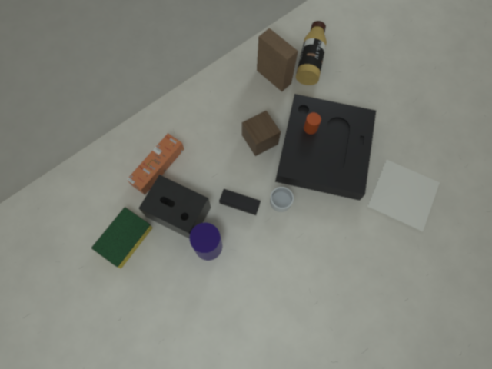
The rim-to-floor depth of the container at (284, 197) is 1.9 cm.
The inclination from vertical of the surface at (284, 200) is 90 degrees.
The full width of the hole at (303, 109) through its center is 2.0 cm.
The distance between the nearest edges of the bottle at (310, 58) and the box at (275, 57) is 0.6 cm.
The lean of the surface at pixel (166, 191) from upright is 90 degrees.
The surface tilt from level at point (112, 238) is 0 degrees.
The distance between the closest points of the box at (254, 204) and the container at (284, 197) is 1.7 cm.
